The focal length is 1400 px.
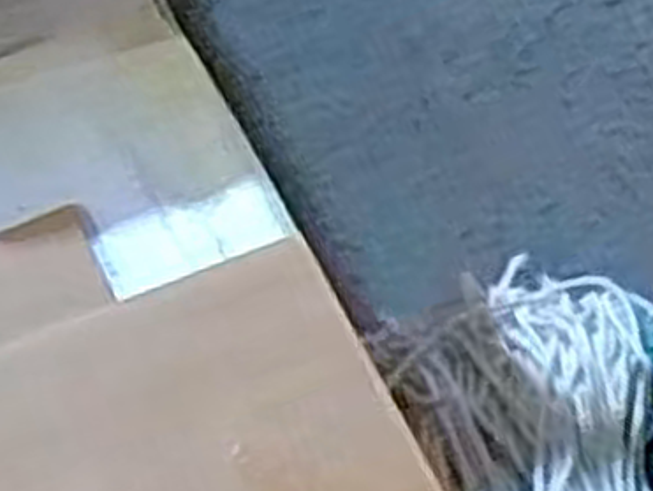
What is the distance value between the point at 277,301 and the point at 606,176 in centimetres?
87.6

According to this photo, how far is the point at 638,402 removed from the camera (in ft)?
1.313

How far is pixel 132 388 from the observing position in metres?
0.339

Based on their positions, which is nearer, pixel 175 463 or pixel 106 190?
pixel 175 463

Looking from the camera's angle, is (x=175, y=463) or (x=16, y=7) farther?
(x=16, y=7)

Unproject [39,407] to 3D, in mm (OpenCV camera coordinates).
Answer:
(-69, 39, 339)

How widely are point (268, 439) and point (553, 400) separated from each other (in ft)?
0.367

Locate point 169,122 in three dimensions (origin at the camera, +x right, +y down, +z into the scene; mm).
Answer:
(-45, -35, 398)

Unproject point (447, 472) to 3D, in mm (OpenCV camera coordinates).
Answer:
(35, 65, 404)

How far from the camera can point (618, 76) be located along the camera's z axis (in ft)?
4.063

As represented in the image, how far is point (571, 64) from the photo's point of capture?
49.14 inches

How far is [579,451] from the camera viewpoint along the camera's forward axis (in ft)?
1.265

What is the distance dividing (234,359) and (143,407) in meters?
0.024

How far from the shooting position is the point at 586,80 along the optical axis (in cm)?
123.2

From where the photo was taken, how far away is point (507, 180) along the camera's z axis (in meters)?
1.182

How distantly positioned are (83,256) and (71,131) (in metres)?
0.044

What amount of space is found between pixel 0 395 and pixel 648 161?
92.9 cm

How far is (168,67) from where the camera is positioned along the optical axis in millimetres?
407

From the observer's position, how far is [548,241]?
1.175m

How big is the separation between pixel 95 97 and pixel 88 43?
17mm
